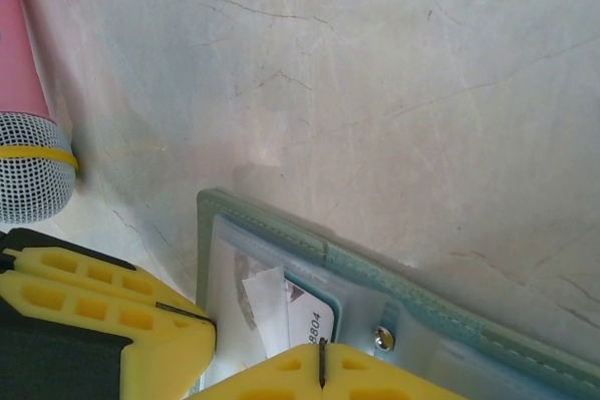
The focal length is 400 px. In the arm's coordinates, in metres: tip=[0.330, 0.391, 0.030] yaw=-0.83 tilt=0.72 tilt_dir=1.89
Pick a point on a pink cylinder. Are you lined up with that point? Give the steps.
Pink cylinder: at (21, 90)
Spot straight below the gripper: (351, 346)
Gap right in the picture ≈ -0.190 m
Gap up in the picture ≈ 0.079 m
Picture right, in the arm's axes = (cos(yaw), sin(yaw)) = (cos(-0.83), sin(-0.83)) = (0.675, -0.738)
Picture up, in the arm's axes = (-sin(yaw), cos(yaw)) = (0.738, 0.675)
Move = gap right * picture right + gap up * picture up = -0.190 * (0.675, -0.738) + 0.079 * (0.738, 0.675) = (-0.070, 0.194) m
Target = tip + move = (0.330, 0.391) + (-0.070, 0.194) = (0.260, 0.585) m
Length of the move = sqrt((-0.070)^2 + 0.194^2) = 0.206 m
Lined up (within 0.02 m)? 0.206 >= 0.02, so no
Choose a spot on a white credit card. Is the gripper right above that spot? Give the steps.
White credit card: at (311, 316)
Spot straight below the gripper: (351, 346)
Gap right in the picture ≈ -0.013 m
Gap up in the picture ≈ 0.005 m
Picture right, in the arm's axes = (cos(yaw), sin(yaw)) = (cos(-0.83), sin(-0.83)) = (0.675, -0.738)
Picture up, in the arm's axes = (-sin(yaw), cos(yaw)) = (0.738, 0.675)
Move = gap right * picture right + gap up * picture up = -0.013 * (0.675, -0.738) + 0.005 * (0.738, 0.675) = (-0.005, 0.013) m
Target = tip + move = (0.330, 0.391) + (-0.005, 0.013) = (0.325, 0.404) m
Length of the move = sqrt((-0.005)^2 + 0.013^2) = 0.014 m
Lined up (within 0.02 m)? 0.014 < 0.02, so yes
